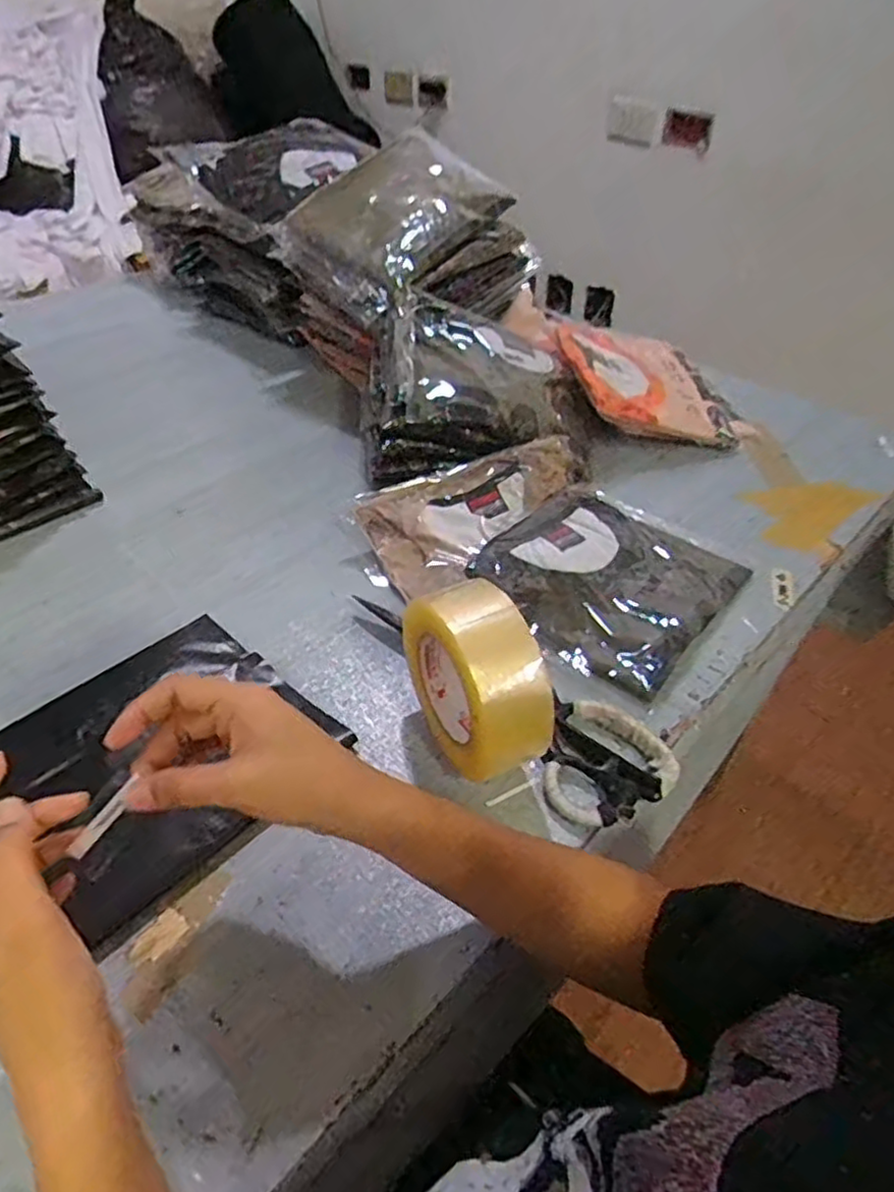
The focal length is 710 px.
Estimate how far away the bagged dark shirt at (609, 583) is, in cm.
64.4
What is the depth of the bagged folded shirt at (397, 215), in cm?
85.7
